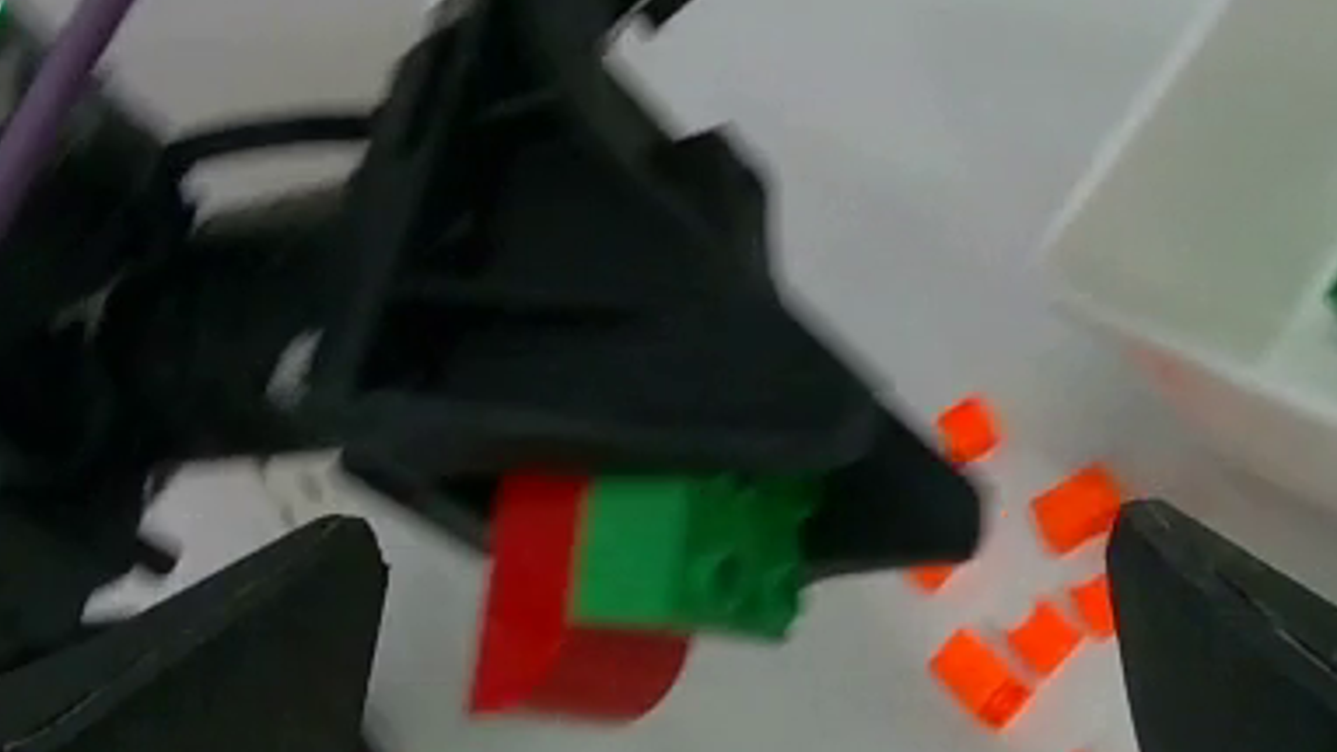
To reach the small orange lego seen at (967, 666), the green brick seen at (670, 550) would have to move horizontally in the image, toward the right.
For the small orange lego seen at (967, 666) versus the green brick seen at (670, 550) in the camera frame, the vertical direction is down.
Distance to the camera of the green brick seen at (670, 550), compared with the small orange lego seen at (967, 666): closer.
